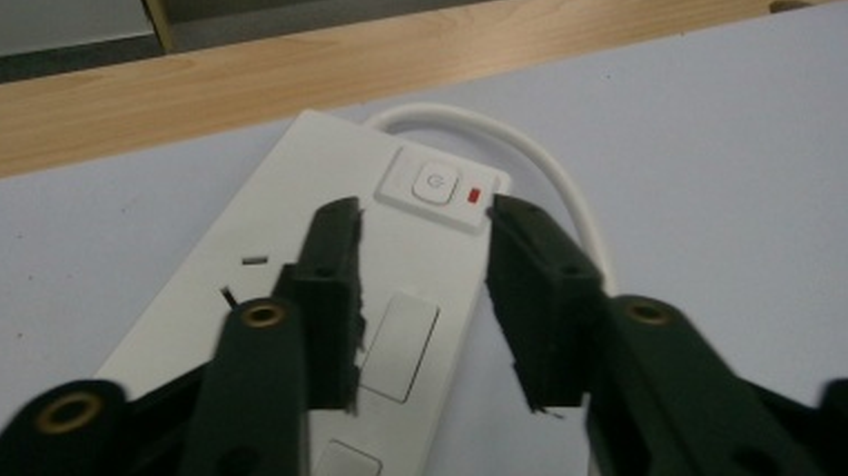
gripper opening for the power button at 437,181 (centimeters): 1.3
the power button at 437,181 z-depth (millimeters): 168
